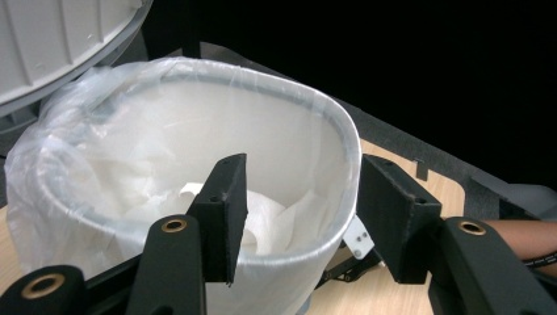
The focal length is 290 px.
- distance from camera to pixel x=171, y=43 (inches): 70.0
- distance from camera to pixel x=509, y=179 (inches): 51.1
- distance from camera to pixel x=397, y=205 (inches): 2.9
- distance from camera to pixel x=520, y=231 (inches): 14.4
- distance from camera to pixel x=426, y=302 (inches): 15.1
